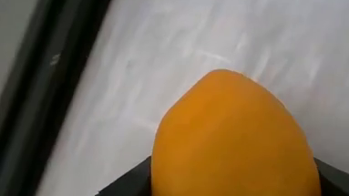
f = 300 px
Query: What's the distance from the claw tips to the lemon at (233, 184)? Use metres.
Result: Close to 0.041m.
